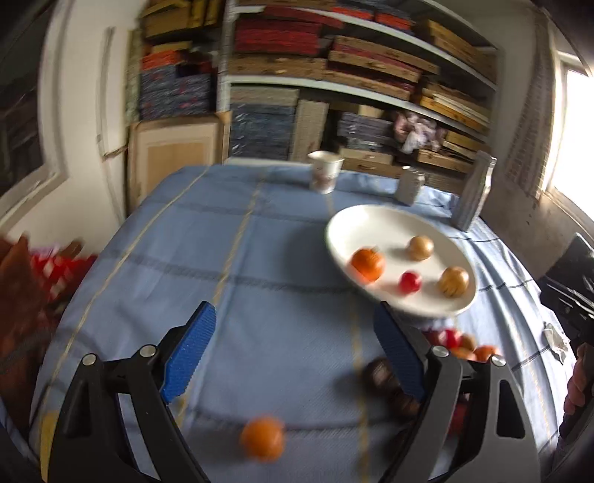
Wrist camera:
(1) which is deeper the spot at (x=221, y=287) or the spot at (x=242, y=361)
Solution: Of the pair the spot at (x=221, y=287) and the spot at (x=242, y=361), the one farther out is the spot at (x=221, y=287).
(2) What is the distance between the camera and the spot at (x=242, y=78), in mm?
Solution: Along the camera's viewing axis, the spot at (x=242, y=78) is 1010 mm out.
(3) How much farther away does the spot at (x=163, y=132) sit than the spot at (x=478, y=304), in mm?
Solution: With the spot at (x=478, y=304) set to zero depth, the spot at (x=163, y=132) sits at 787 mm.
(4) So which is further, the spot at (x=412, y=197) or the spot at (x=120, y=246)?
Solution: Of the spot at (x=412, y=197) and the spot at (x=120, y=246), the one sitting further away is the spot at (x=412, y=197).
